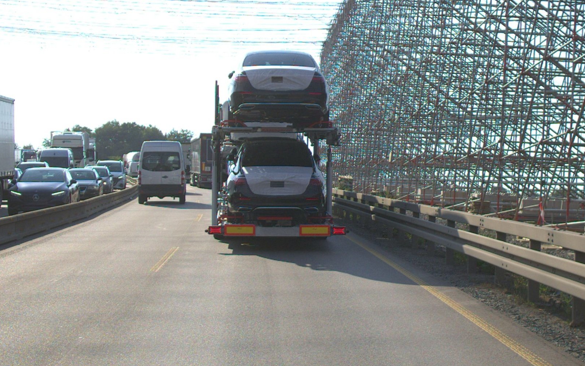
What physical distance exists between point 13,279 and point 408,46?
48221 millimetres

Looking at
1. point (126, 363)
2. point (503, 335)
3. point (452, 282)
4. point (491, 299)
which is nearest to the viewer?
point (126, 363)

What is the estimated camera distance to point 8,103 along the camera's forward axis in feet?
144

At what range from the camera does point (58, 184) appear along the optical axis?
38.9m

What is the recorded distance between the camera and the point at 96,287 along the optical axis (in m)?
15.7

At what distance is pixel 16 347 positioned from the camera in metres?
10.5

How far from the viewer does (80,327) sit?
11.8m

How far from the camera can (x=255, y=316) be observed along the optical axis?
12.9m

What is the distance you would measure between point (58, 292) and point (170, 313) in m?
2.59

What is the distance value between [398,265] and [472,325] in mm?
7449

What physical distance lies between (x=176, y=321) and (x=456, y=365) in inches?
144

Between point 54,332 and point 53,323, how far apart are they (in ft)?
2.22

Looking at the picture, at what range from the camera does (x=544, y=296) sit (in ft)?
46.5

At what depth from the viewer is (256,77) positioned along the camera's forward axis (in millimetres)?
22265

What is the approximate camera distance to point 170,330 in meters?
11.6

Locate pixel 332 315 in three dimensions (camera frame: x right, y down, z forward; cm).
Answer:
(42, 137, 1298)

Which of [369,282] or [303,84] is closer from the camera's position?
[369,282]

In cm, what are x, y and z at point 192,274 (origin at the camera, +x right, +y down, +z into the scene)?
(-142, 130, 1773)

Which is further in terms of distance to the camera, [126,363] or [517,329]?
[517,329]

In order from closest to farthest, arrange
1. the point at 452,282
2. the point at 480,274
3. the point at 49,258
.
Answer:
the point at 452,282 → the point at 480,274 → the point at 49,258

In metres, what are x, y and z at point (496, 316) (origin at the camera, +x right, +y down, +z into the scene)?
(2.12, 1.38, 12.94)

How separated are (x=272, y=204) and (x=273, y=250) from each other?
151cm
